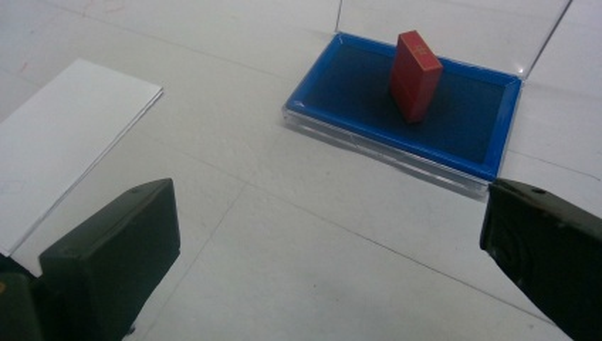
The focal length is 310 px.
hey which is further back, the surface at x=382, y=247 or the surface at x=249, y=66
surface at x=249, y=66
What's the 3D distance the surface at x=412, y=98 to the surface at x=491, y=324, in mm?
122
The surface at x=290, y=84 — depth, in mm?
240
